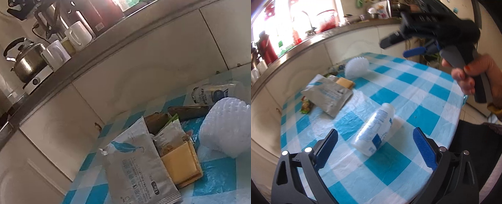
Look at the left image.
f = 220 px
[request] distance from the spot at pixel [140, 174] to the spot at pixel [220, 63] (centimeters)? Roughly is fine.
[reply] 32cm
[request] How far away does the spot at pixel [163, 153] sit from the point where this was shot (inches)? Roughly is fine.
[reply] 13in
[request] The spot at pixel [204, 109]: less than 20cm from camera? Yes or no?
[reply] No
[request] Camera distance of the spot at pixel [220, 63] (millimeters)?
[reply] 470mm
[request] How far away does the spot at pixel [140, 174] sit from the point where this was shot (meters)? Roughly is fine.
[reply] 0.29m
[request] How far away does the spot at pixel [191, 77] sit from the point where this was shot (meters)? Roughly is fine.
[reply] 0.51m
